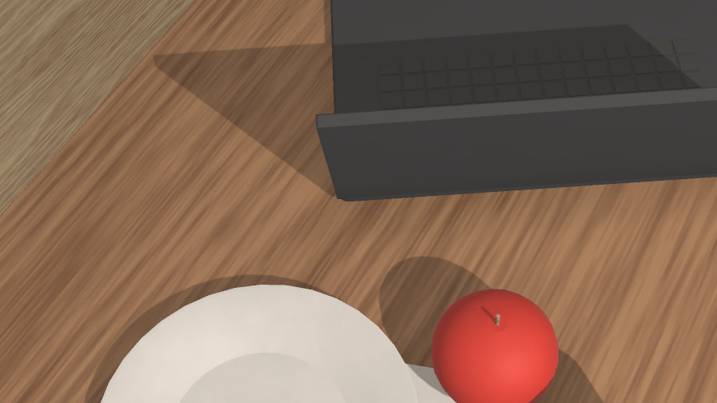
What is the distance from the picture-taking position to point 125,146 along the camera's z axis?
84.7 cm

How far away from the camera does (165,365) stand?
0.713 m

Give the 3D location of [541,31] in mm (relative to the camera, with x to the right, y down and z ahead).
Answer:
(157, -146, 878)

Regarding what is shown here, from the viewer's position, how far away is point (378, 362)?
70.1 centimetres

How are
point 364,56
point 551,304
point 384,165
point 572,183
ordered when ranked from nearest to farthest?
point 384,165
point 551,304
point 572,183
point 364,56

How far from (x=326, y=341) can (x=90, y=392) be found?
0.170 m

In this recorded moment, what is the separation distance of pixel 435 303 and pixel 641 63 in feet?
0.919

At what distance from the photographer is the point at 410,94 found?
84.4cm

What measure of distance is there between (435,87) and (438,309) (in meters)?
0.203

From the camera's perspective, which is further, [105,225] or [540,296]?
[105,225]

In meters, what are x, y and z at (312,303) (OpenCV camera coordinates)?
(-0.033, 0.073, 0.728)

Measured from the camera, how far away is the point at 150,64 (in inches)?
35.43

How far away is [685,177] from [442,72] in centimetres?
21.4

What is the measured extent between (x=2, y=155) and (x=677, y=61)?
1557 mm

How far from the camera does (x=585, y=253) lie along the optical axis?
0.761m

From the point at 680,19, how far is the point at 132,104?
47.4cm

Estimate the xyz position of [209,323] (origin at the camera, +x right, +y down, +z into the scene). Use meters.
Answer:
(-0.106, 0.087, 0.728)

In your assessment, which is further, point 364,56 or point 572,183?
point 364,56

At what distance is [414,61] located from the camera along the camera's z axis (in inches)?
34.07

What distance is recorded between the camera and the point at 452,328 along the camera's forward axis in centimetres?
65.4

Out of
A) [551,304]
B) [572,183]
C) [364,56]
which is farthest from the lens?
[364,56]

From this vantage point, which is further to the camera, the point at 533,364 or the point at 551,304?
the point at 551,304

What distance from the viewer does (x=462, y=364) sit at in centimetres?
64.2
